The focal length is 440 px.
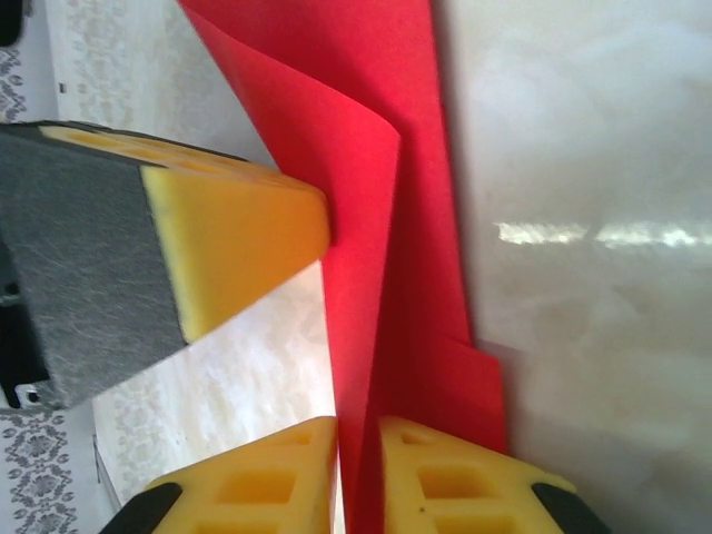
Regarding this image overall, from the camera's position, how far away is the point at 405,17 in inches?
3.12

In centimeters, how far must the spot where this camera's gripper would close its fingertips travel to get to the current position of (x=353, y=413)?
0.5

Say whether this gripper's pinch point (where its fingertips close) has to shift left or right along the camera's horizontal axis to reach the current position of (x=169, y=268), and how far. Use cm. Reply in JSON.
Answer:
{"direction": "left", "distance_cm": 3.0}

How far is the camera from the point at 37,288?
0.069 meters

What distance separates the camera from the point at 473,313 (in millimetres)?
79

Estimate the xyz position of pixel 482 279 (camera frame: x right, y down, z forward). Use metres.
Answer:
(0.022, 0.001, 0.077)

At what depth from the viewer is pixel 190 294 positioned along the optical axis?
71 millimetres

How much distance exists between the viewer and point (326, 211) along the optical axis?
9.3cm

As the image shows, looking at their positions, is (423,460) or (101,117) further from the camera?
(101,117)

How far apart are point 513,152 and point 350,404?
0.060 metres

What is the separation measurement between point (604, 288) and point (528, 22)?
0.041m

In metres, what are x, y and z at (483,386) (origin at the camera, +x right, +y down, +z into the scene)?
(0.022, 0.020, 0.077)

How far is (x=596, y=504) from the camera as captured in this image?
0.212 feet

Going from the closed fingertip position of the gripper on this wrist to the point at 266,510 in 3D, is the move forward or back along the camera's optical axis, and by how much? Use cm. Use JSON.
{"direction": "back", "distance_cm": 3.5}

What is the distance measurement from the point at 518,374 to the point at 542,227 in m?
0.025

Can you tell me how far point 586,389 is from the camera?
6.4 centimetres

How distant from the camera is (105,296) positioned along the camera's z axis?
0.230 ft

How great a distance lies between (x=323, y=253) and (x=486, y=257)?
1.34 inches

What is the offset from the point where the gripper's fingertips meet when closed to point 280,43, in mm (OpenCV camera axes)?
(-19, -91, 13)

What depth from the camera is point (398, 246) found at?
0.283ft

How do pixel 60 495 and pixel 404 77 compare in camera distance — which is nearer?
pixel 404 77

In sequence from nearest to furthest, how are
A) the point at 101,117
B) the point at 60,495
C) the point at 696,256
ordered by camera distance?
the point at 696,256 → the point at 101,117 → the point at 60,495

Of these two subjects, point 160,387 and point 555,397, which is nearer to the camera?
point 555,397

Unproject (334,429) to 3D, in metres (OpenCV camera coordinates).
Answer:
(-0.004, 0.030, 0.084)

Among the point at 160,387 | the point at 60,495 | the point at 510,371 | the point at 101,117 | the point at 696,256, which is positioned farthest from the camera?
the point at 60,495

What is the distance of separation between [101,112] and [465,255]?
13.71 inches
